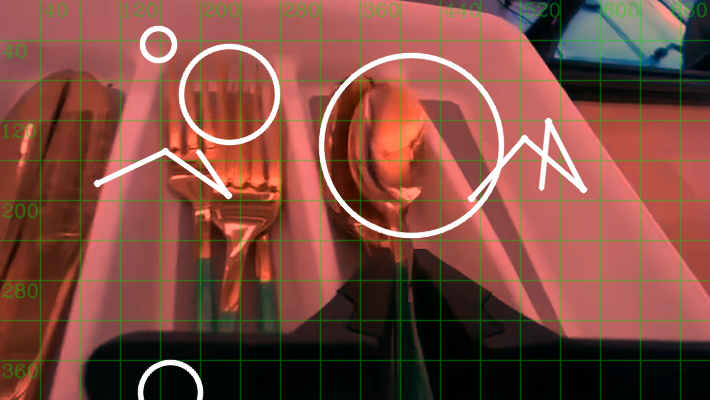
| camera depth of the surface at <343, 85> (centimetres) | 15 |
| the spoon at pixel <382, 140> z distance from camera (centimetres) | 13 |
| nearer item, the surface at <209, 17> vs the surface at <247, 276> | surface at <247, 276> |
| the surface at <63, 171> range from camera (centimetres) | 12 |
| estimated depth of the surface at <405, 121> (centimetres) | 14 |
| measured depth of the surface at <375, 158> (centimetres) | 13 |
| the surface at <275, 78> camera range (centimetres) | 16 |
